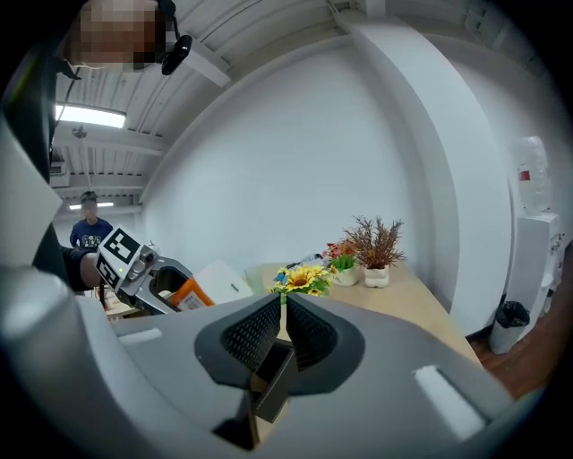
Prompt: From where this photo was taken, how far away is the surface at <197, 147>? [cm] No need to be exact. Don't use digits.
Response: one hundred forty-two centimetres

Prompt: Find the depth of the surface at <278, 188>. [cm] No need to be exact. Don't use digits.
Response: one hundred four centimetres

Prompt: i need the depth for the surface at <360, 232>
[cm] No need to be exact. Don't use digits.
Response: fifty-two centimetres

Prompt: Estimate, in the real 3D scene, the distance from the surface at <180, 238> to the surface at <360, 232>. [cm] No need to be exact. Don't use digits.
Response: two hundred forty-two centimetres

